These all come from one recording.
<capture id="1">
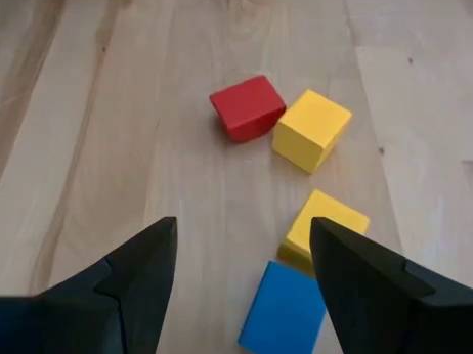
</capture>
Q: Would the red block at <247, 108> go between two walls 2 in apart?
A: yes
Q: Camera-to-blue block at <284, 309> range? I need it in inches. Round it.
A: 6 in
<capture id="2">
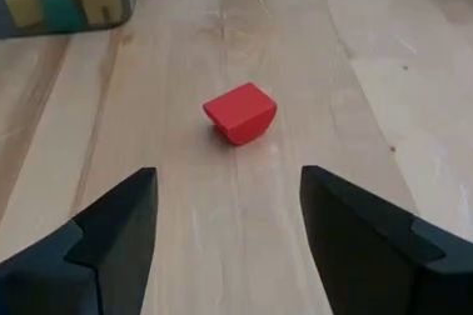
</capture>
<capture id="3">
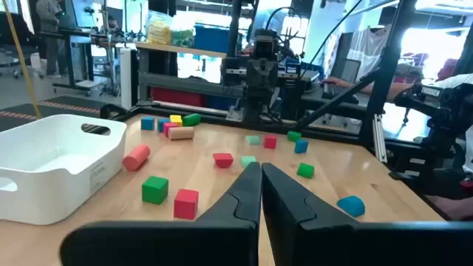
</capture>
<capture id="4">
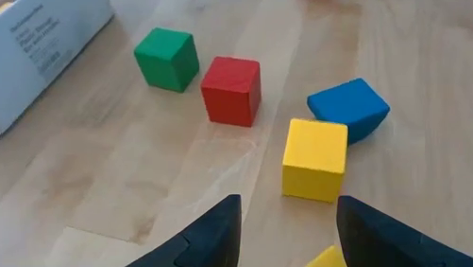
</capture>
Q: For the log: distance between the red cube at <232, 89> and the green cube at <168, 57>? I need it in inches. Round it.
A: 2 in
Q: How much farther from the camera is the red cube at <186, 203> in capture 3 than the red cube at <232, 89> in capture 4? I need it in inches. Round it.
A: 6 in
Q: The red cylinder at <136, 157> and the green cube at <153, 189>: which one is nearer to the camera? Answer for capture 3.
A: the green cube
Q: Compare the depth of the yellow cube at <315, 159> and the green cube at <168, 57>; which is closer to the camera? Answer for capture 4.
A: the yellow cube
